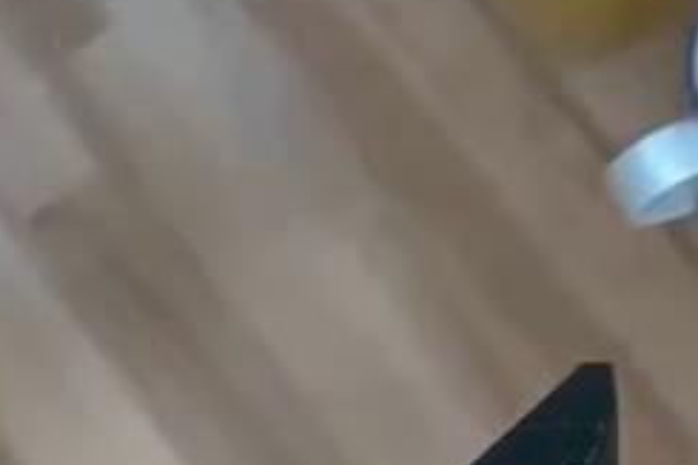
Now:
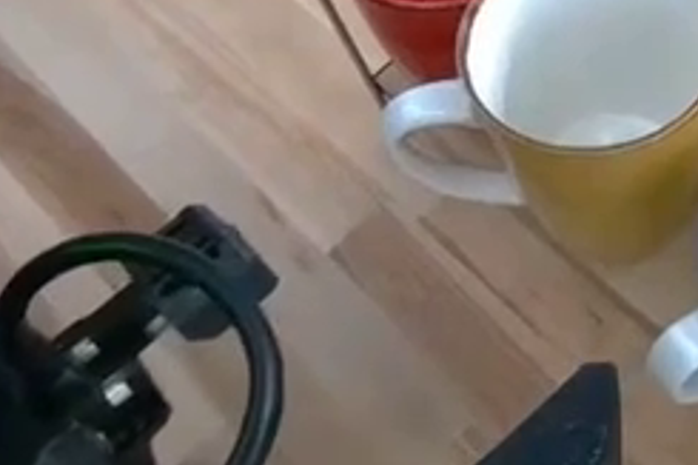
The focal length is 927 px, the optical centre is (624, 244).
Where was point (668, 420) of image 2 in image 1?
[611, 237]
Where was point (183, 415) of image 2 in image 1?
[49, 156]
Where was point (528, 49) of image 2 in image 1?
out of view
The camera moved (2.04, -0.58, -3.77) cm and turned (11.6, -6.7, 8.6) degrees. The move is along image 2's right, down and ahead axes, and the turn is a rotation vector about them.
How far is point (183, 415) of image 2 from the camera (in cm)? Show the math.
In image 1: (49, 156)
Lens distortion: small
Corrected for the turn = (49, 156) rotated by (-11.6, 6.7, -8.6) degrees = (192, 418)
Shift in x = 192 − 183 = 9 px, too small to triangulate
Depth by eye ≈ 44.2 cm
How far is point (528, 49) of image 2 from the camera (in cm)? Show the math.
In image 1: out of view, so can't triangulate
Depth by eye ≈ 32.9 cm
